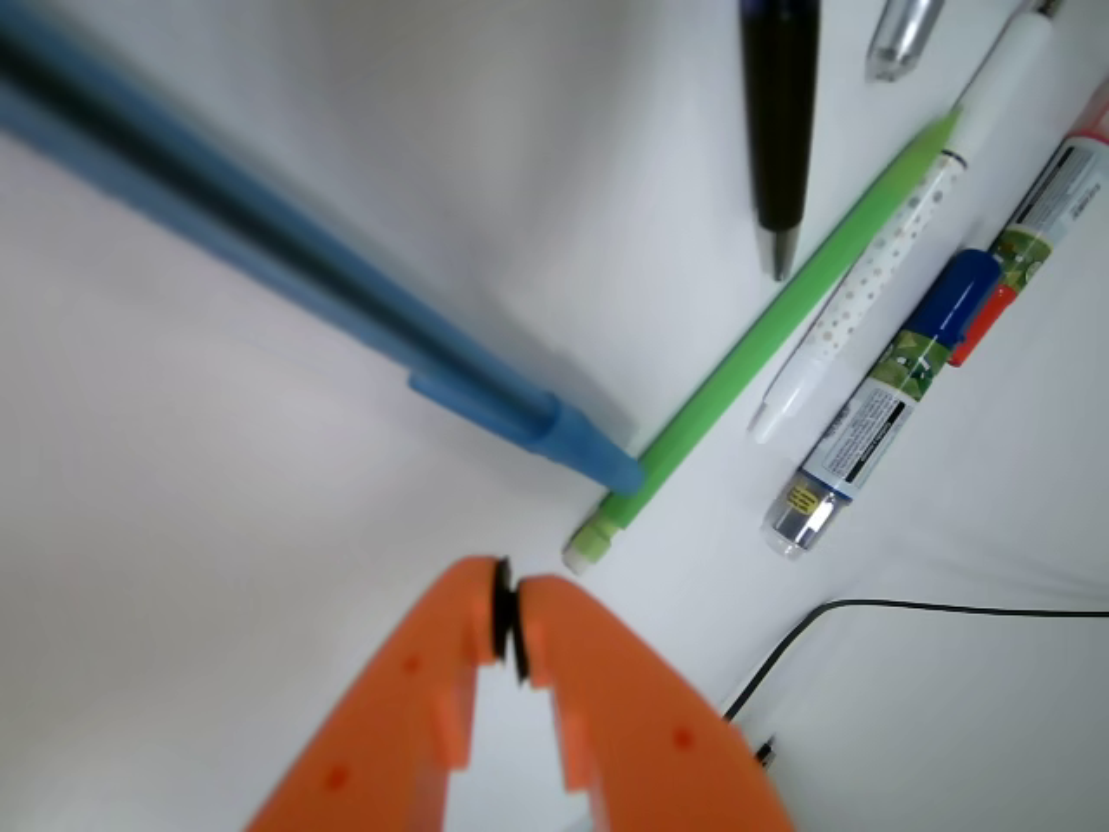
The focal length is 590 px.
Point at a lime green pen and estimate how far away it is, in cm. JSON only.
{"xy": [844, 243], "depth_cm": 14.2}
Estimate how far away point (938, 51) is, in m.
0.130
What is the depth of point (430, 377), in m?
0.080
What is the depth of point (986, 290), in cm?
21.3
